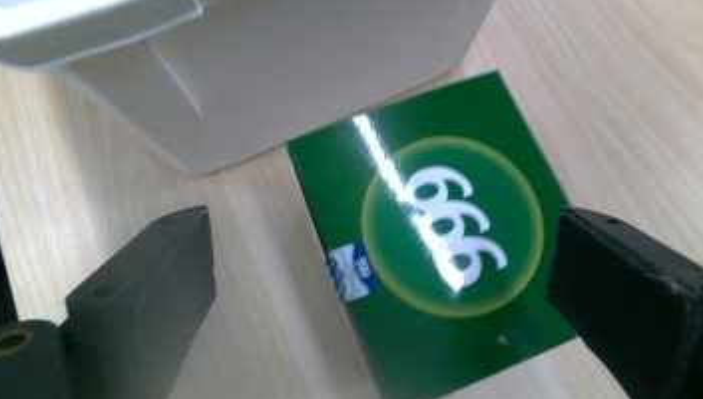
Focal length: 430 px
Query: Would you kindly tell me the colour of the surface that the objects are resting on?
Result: The surface is a light, pale wood colour.
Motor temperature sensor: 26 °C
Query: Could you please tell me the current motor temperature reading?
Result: It is 26 °C.
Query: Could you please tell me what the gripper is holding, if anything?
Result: The gripper's jaws are open and do not appear to be holding anything.
Query: Hey, which is nearer the camera, the green box near (431, 270) or the surface at (542, 126)?
Result: The green box near (431, 270)
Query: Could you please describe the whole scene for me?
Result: A shiny green box with white lettering inside a yellowish ring lies on a light wood-grain surface. A pale grey or white plastic container stands beside it near the top of the view. Two dark gripper jaws are visible at the left and right edges.
Query: Which is nearest the camera out of the surface at (377, 302) and the surface at (570, 166)?
Result: The surface at (377, 302)
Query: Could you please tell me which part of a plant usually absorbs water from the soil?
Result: The roots usually absorb water from the soil.
